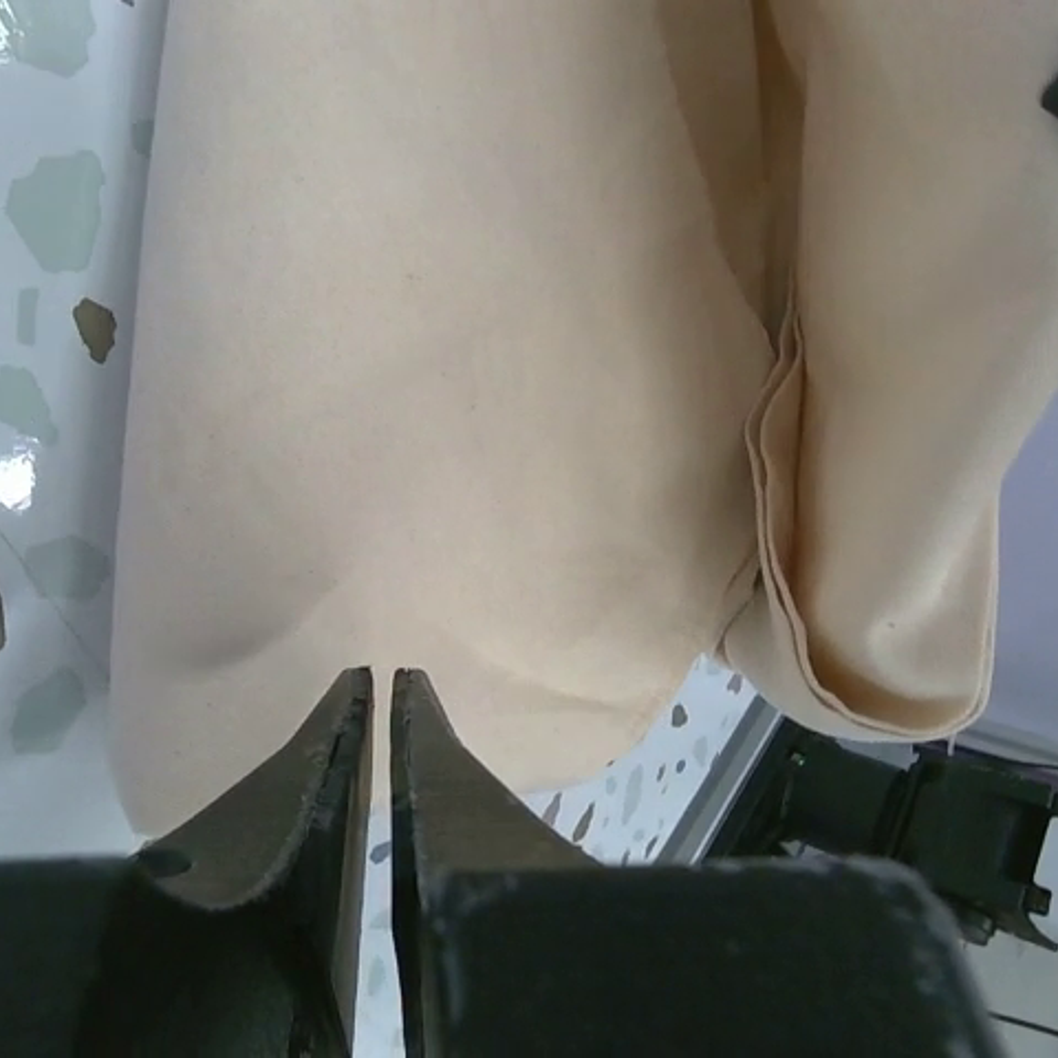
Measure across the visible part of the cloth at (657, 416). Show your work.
Actual size ~ 17.7 cm
Edges: (131, 416), (1039, 416)
Apparent size = 1039 - 131 = 908 px
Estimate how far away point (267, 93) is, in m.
0.17
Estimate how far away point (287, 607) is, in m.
0.20
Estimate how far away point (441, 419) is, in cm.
21.9
